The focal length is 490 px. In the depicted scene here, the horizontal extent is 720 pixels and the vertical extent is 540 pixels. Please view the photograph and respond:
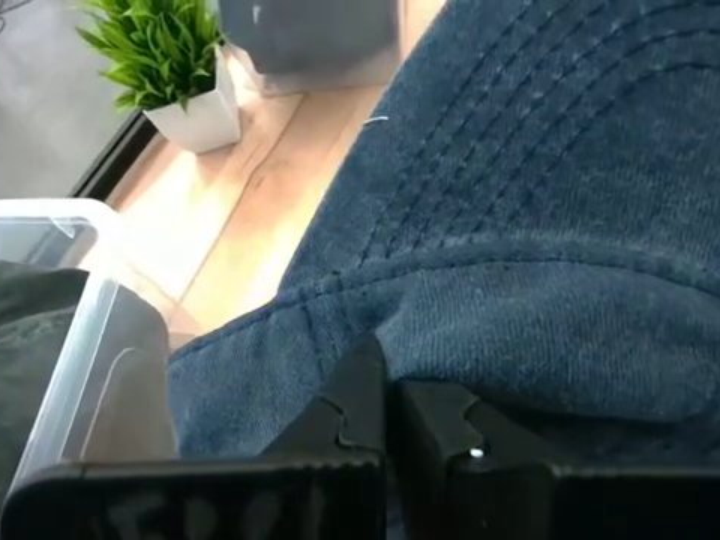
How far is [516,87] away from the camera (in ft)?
0.336

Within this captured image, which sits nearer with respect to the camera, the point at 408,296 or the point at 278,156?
the point at 408,296

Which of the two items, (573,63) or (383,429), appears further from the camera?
(573,63)

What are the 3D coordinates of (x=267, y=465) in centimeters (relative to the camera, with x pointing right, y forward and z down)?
(-0.7, 3.6, 1.5)

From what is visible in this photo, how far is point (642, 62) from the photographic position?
10.2 centimetres

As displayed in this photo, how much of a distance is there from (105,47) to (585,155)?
0.369 metres

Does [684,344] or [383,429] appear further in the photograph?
[684,344]

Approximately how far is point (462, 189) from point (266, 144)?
367 millimetres

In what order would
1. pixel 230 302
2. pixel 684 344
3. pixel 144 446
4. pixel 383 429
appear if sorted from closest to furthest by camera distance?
pixel 383 429 → pixel 684 344 → pixel 144 446 → pixel 230 302

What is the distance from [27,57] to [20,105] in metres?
0.301

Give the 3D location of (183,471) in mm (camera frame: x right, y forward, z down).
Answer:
(-13, 35, 15)

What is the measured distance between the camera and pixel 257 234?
400 mm

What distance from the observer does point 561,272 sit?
0.302 feet

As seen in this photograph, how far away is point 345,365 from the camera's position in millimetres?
89

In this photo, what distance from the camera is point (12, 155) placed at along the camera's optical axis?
1886 millimetres

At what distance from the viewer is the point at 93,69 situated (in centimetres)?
201.2

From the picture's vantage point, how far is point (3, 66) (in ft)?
7.052

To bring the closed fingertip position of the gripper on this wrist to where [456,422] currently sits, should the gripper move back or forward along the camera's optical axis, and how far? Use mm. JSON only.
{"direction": "back", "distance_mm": 42}

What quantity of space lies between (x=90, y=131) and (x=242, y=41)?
1774mm

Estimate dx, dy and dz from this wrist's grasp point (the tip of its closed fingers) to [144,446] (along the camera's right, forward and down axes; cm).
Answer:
(-13.6, 17.5, 8.6)

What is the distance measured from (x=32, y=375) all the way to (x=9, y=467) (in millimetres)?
48

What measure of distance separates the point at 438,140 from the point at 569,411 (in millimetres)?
59

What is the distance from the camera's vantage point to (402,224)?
105 millimetres

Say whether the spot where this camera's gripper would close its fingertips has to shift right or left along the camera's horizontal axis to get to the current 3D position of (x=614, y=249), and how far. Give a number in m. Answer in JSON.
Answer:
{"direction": "right", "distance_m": 0.044}

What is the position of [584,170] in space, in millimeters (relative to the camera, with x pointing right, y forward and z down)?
(46, 102, -21)

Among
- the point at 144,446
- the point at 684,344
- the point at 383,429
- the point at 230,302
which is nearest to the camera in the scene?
the point at 383,429

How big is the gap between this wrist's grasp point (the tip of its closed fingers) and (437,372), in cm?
3.0
